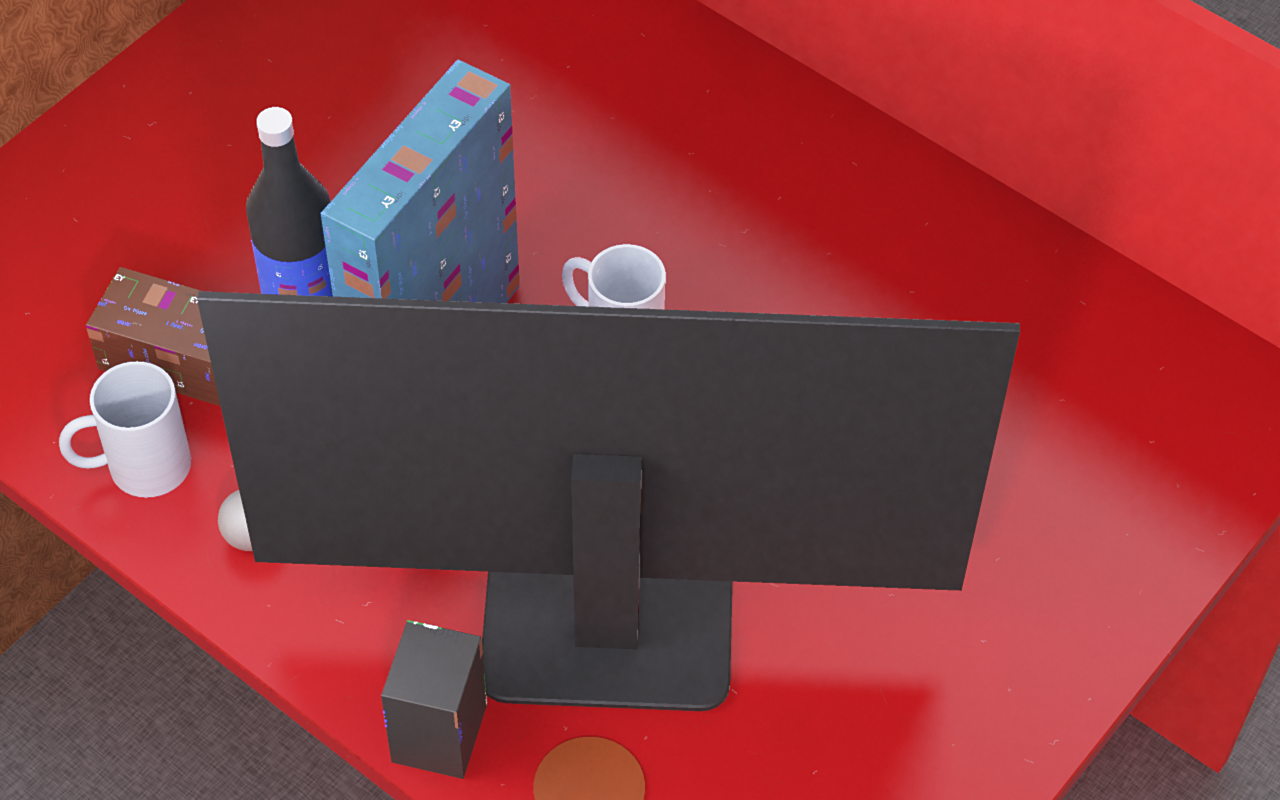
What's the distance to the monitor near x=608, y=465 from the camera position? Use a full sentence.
The distance between the lens and the monitor near x=608, y=465 is 6.6 ft.
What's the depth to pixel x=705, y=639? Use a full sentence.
Pixel x=705, y=639 sits 7.3 ft from the camera.
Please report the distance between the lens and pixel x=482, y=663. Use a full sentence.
Pixel x=482, y=663 lies at roughly 7.0 ft from the camera.
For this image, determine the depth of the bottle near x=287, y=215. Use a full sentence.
The distance between the lens and the bottle near x=287, y=215 is 7.4 ft.
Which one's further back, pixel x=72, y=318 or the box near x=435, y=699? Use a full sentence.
Of pixel x=72, y=318 and the box near x=435, y=699, the camera is farther from pixel x=72, y=318.
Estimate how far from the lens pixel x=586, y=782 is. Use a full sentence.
Pixel x=586, y=782 appears at a camera distance of 7.1 ft.
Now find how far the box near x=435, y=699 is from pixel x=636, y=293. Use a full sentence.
The actual distance between pixel x=636, y=293 and the box near x=435, y=699 is close to 1.7 ft.
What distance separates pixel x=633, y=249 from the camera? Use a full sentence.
In camera coordinates, pixel x=633, y=249 has a depth of 7.8 ft.
